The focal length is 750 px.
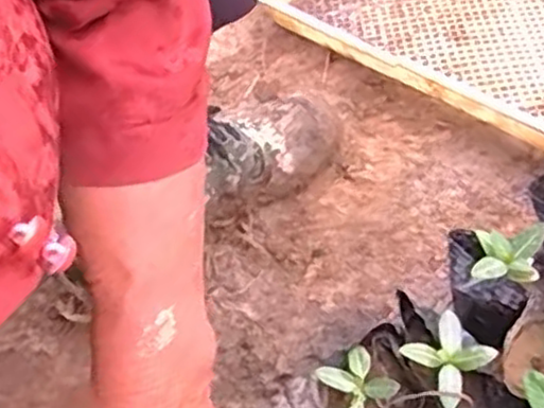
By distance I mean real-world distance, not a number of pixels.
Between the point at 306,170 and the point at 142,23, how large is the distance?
0.357 metres

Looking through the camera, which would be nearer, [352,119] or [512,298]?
[512,298]

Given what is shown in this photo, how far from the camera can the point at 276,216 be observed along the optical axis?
2.186ft

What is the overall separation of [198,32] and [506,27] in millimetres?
532

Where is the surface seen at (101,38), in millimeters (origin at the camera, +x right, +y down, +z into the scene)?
(-71, -70, 323)

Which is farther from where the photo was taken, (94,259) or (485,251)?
(485,251)

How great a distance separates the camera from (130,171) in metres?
0.345

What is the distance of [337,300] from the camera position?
611 mm

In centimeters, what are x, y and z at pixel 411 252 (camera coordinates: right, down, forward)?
(11.9, 4.1, 63.0)

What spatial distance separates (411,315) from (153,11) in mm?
299

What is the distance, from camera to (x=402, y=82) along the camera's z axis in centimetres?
73.6

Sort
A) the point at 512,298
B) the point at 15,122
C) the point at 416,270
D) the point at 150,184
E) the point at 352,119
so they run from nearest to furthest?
the point at 15,122
the point at 150,184
the point at 512,298
the point at 416,270
the point at 352,119

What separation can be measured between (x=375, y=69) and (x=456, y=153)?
0.132m

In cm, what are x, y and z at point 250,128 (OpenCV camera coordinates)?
(-1.8, -6.7, 67.2)

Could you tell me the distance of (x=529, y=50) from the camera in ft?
2.491

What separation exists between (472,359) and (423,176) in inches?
9.27

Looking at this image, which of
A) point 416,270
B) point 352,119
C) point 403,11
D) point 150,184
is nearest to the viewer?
point 150,184

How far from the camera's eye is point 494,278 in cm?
51.8

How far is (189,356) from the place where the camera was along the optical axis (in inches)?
14.60

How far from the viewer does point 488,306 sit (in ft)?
1.740

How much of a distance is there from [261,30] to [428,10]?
7.53 inches

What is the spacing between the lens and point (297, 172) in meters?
0.666

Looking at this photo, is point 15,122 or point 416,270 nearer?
point 15,122
